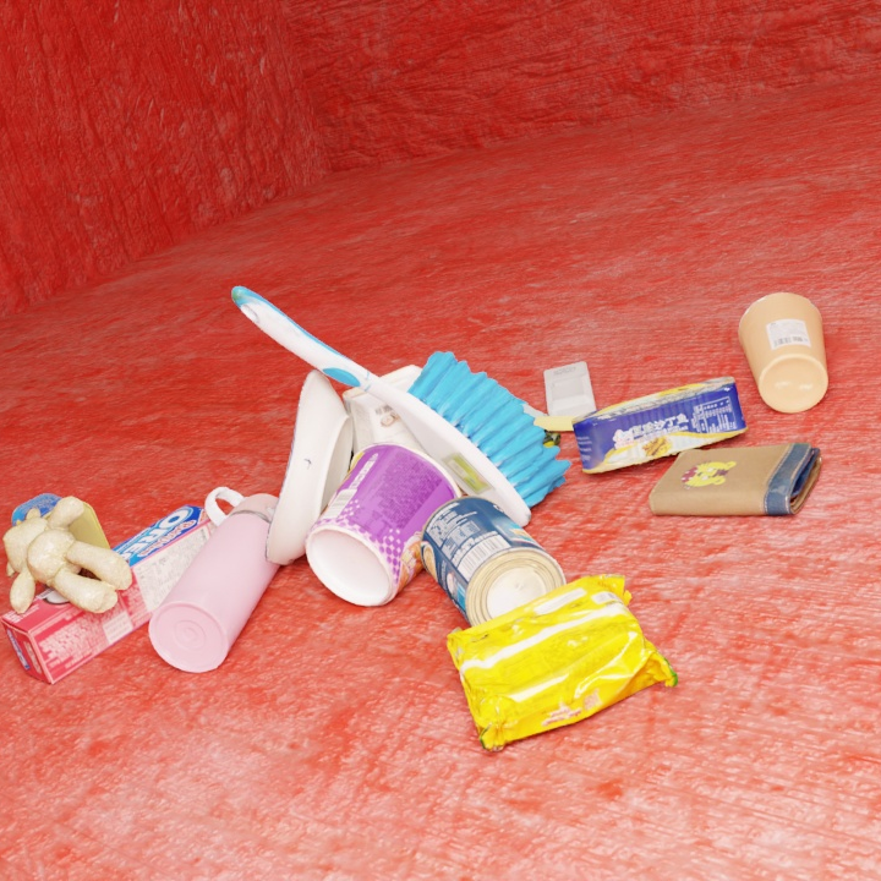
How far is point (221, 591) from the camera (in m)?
0.91
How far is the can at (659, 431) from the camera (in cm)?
97.7
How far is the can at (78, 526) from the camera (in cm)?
106.0
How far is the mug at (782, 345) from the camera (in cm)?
103.8
